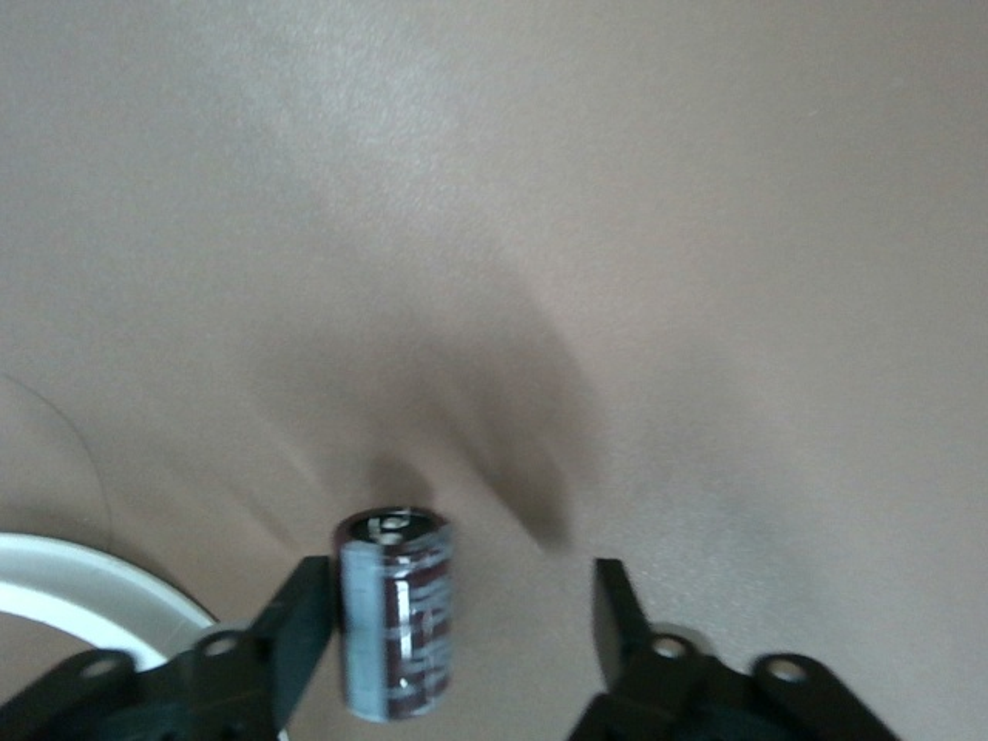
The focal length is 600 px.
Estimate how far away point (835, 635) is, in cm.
18.3
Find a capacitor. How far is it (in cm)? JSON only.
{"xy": [395, 633], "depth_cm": 13.8}
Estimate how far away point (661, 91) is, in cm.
15.5
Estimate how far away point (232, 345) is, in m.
0.161
